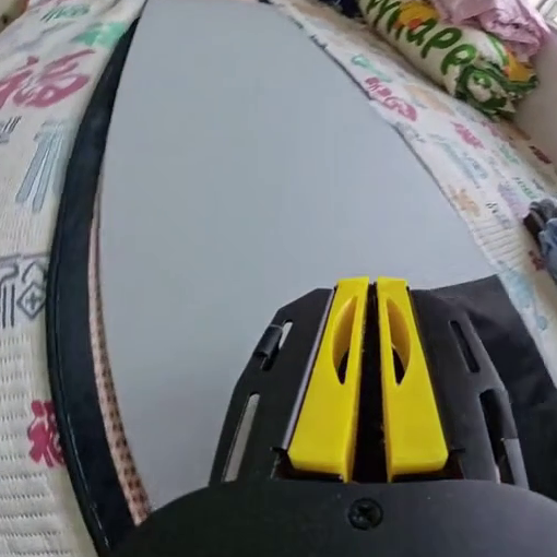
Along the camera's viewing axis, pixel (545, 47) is 98.9 cm out.
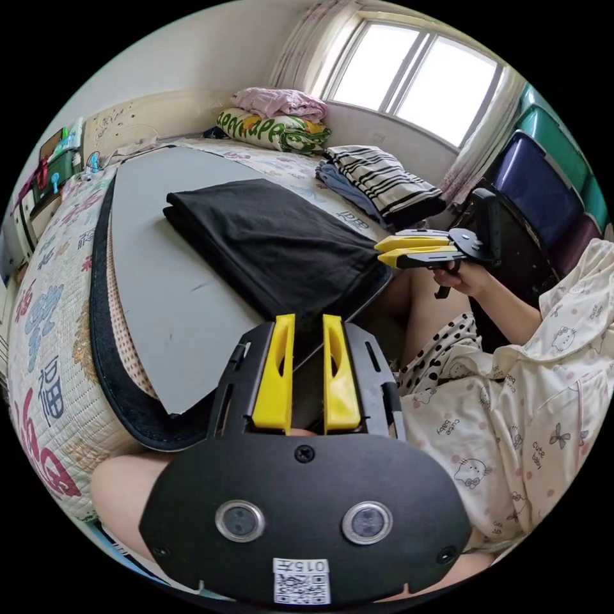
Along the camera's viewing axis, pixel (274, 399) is 6.9 cm out.
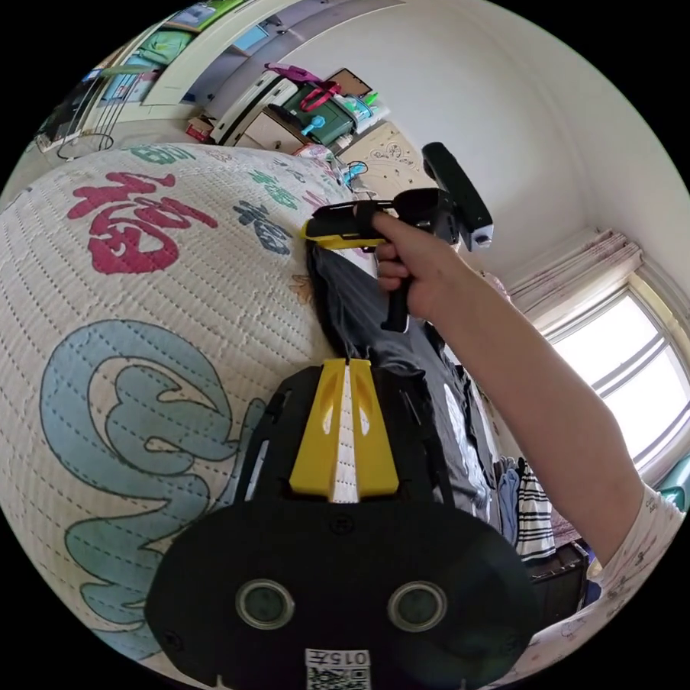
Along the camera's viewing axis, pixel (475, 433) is 57.9 cm out.
